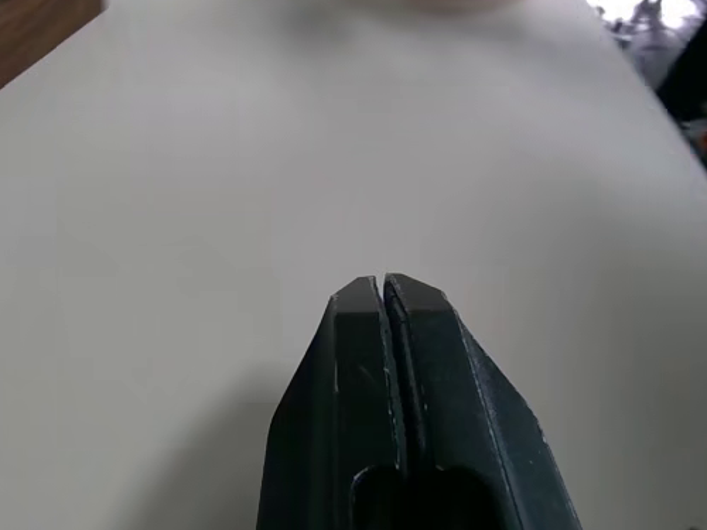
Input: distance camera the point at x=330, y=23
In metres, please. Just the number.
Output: 0.262
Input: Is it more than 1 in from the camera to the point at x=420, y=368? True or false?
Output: True.
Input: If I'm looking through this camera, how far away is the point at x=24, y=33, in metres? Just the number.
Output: 0.186
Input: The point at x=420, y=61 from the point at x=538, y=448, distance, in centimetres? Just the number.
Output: 21.4
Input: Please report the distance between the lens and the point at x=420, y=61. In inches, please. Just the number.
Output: 9.7
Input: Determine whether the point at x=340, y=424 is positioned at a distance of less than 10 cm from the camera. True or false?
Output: True.
